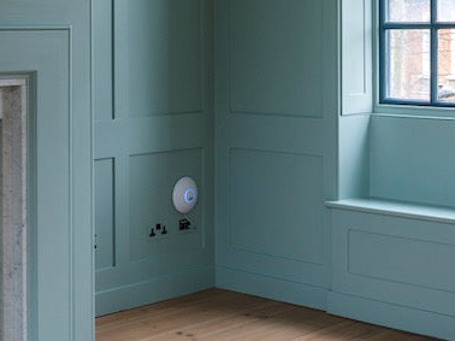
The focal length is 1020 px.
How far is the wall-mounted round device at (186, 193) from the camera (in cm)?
558.6
